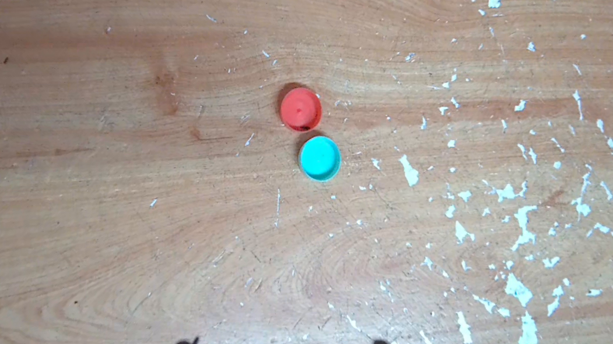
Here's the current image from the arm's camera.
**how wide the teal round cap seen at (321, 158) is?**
3 cm

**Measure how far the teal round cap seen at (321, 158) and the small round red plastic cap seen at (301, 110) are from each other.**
3 cm

